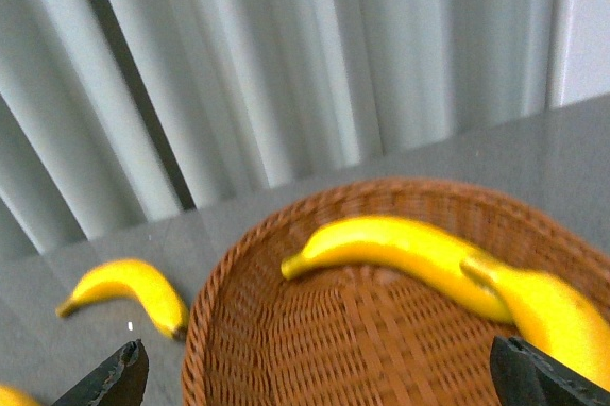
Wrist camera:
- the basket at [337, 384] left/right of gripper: right
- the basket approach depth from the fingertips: 12.7 centimetres
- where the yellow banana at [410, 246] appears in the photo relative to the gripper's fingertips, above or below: above
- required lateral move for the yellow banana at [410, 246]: right
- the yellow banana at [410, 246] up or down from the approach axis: down
